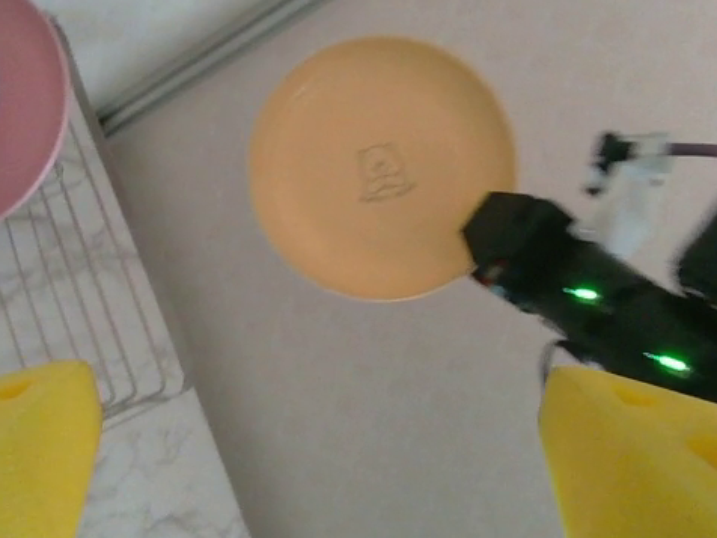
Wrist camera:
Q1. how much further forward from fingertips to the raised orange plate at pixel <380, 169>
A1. 34.8 centimeters from the fingertips.

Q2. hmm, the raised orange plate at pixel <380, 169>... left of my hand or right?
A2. Right.

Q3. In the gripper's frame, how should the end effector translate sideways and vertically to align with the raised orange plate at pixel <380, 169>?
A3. It's 4.4 centimeters right and 12.5 centimeters down.

